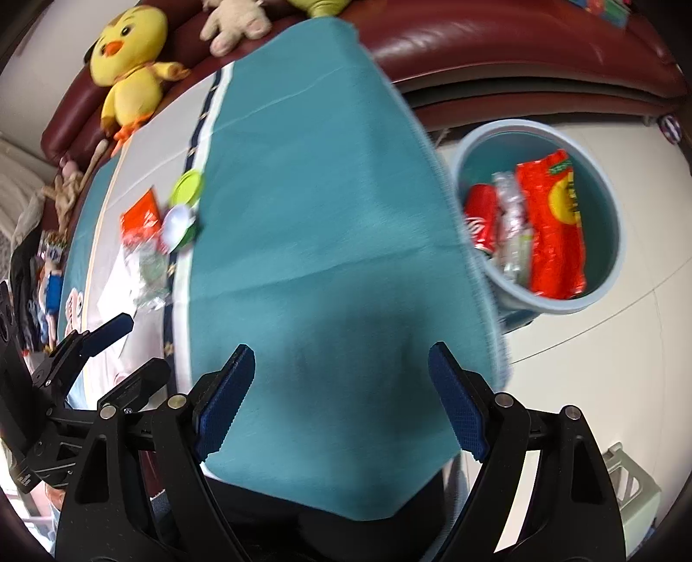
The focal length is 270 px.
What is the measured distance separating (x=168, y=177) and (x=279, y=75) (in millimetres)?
220

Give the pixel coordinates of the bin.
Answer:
(605, 181)

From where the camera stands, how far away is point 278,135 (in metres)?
0.250

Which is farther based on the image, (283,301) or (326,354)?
(283,301)

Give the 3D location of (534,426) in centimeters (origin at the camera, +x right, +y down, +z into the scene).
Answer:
(6.4, 4.9, 6.1)

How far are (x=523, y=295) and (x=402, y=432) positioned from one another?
157 millimetres

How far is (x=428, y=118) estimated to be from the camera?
0.557m

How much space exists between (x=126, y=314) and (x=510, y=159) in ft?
1.521

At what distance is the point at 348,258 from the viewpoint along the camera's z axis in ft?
0.615

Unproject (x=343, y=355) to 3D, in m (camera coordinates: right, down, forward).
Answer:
(0.001, 0.052, 0.176)

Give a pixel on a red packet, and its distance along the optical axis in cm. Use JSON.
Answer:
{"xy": [555, 225], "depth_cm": 22.9}

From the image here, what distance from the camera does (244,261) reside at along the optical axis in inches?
8.75

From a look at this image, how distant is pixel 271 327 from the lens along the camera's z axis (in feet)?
0.651

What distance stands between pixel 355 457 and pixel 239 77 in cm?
53.5

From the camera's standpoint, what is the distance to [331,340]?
0.181 m

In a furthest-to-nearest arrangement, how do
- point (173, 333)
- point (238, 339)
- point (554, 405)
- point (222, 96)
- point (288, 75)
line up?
point (554, 405) → point (222, 96) → point (288, 75) → point (173, 333) → point (238, 339)

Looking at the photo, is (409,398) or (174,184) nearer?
(409,398)

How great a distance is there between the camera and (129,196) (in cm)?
35.7

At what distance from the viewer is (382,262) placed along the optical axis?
0.585 feet
